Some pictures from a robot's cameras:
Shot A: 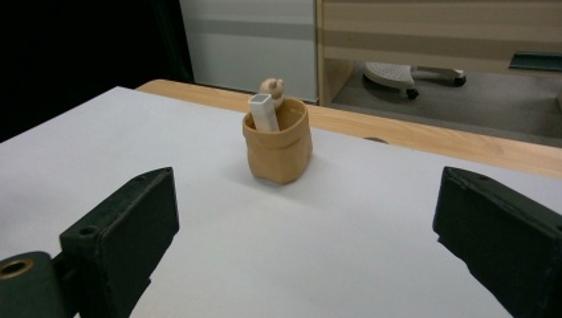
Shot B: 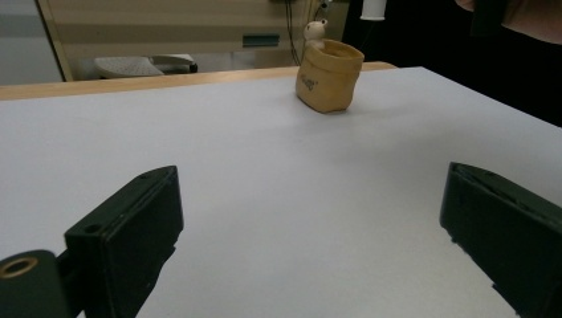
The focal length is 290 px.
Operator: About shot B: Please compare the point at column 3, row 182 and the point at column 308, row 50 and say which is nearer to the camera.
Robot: point at column 3, row 182
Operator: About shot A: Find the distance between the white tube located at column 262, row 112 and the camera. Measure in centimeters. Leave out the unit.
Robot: 29.9
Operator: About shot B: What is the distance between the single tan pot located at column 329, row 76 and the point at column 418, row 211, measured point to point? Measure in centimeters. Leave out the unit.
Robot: 19.3
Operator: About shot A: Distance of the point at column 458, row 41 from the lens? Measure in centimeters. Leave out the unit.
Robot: 115.1
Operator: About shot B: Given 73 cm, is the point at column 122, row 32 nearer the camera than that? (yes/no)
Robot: no
